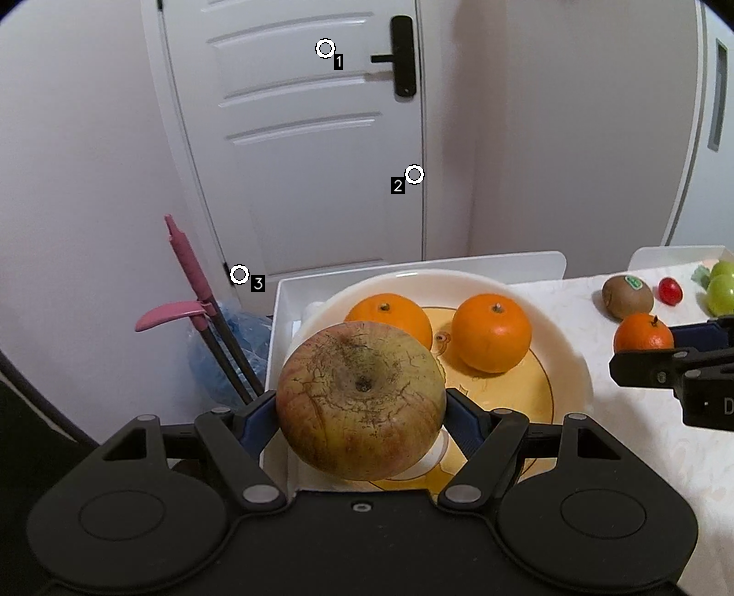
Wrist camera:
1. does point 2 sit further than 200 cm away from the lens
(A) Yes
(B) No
B
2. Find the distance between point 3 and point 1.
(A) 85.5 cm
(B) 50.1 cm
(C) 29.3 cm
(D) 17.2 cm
A
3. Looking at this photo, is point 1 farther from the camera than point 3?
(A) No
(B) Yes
A
